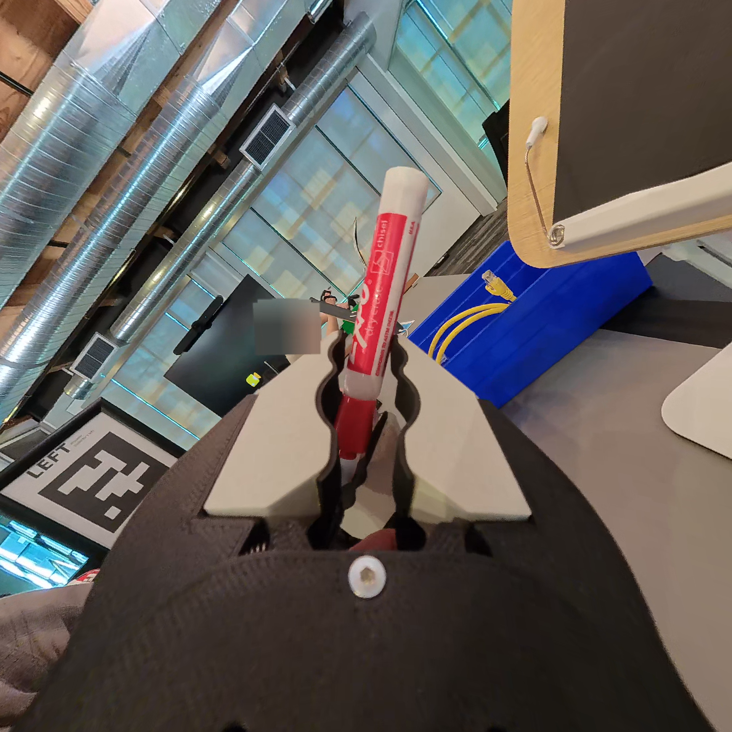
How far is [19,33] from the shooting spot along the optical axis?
75.76 inches

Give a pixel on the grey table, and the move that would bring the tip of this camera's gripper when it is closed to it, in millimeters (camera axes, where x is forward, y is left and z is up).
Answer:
(594,455), offset (110, -195, -92)

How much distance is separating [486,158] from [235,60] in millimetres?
3432

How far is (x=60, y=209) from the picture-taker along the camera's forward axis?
2216 millimetres

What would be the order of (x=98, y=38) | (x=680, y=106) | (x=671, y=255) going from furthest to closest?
1. (x=98, y=38)
2. (x=671, y=255)
3. (x=680, y=106)

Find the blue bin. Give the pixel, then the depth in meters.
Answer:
(554, 325), 0.350 meters

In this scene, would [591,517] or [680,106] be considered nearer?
[591,517]

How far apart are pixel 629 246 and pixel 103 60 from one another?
9.794 ft

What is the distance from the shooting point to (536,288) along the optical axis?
330mm

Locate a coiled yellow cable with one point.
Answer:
(471, 317)

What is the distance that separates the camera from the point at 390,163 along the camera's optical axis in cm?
470.5

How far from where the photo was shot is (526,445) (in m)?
0.078

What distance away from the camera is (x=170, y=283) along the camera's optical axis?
13.962 ft

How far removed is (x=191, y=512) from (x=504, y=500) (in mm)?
65

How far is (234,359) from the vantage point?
3.823 metres

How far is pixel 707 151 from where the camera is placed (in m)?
0.119

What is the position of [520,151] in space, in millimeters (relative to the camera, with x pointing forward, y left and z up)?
(228, -115, 159)

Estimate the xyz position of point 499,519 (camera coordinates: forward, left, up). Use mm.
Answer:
(63, -27, -31)

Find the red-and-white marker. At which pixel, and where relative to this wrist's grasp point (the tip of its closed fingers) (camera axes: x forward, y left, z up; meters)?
(386, 293), offset (-0.031, -0.008, 0.014)

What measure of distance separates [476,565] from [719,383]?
0.971 ft

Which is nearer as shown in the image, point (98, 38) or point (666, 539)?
point (666, 539)
